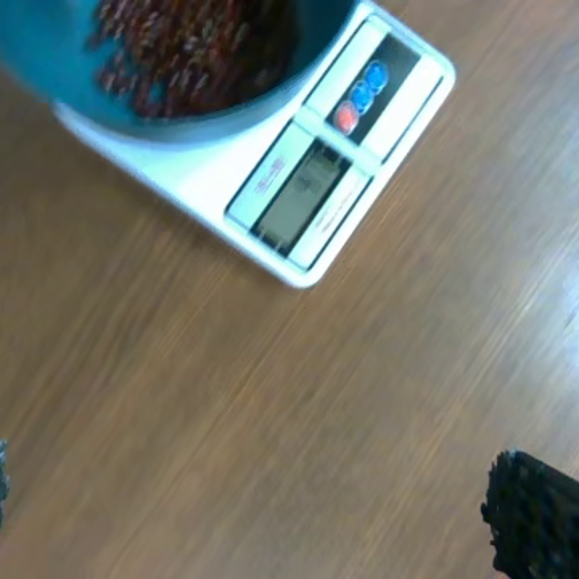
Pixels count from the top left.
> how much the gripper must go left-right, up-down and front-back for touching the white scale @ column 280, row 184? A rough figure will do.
right by 0.01 metres / up by 0.00 metres / forward by 0.21 metres
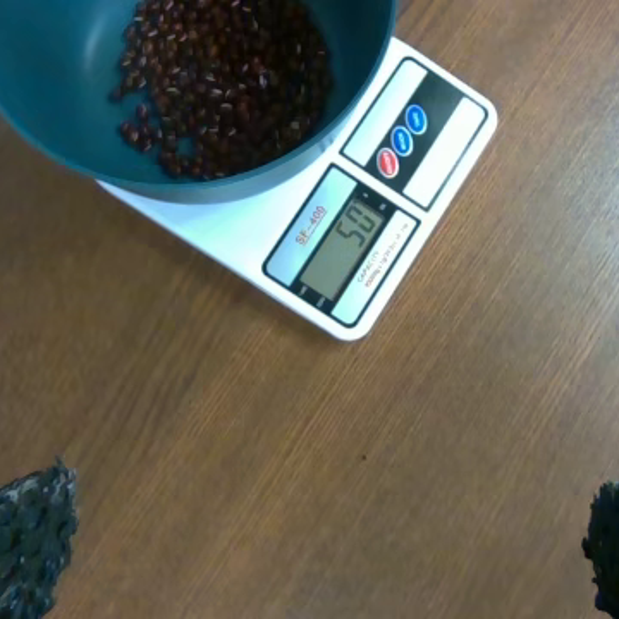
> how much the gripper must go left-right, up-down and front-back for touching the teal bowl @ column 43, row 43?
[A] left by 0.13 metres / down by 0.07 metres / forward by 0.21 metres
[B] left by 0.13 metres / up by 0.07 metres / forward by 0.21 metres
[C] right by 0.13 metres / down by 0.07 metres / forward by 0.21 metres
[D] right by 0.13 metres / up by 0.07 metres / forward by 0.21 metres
[B]
